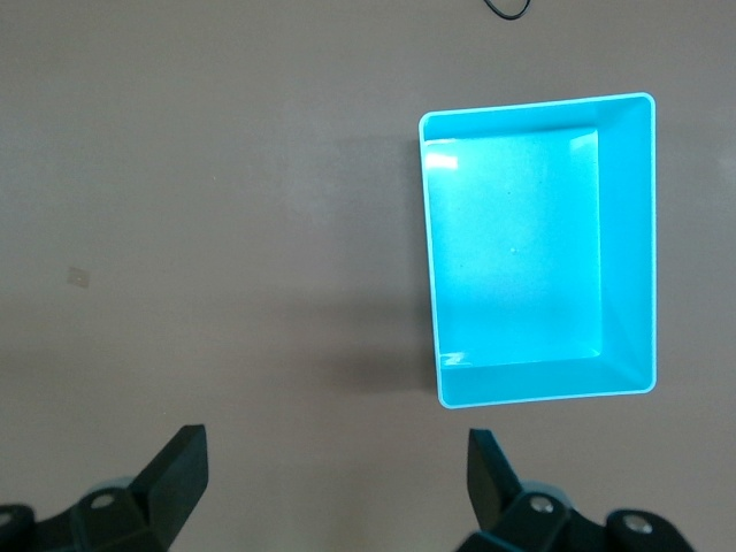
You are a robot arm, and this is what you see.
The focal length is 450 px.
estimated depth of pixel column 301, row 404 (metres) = 0.60
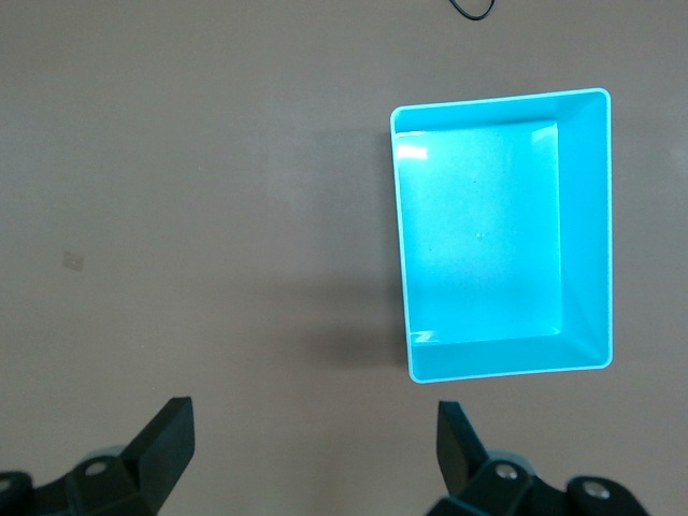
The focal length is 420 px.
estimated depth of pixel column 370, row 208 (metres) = 0.57
